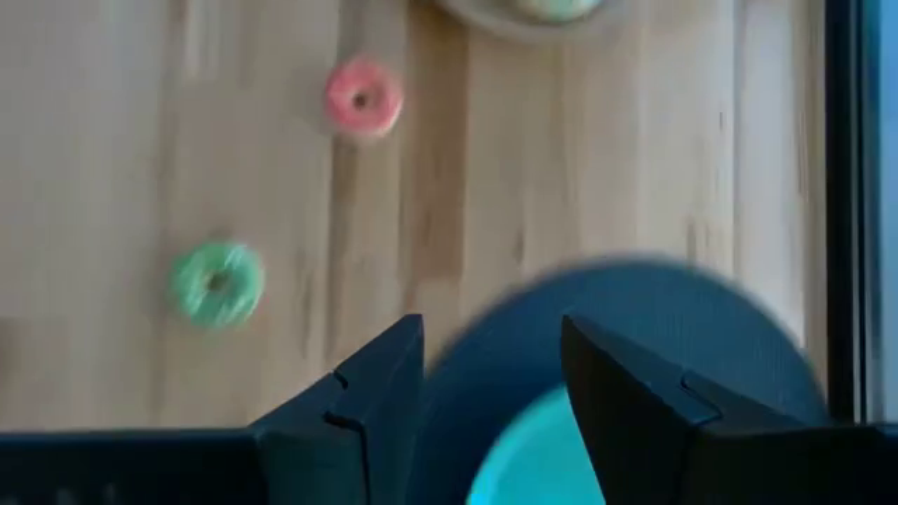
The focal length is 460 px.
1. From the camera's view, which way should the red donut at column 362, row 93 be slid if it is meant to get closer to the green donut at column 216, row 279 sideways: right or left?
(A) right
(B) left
(B)
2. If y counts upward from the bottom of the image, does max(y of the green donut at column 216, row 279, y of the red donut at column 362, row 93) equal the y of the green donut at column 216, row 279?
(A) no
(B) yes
(A)
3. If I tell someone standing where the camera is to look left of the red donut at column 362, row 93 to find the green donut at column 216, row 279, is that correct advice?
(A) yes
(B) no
(A)
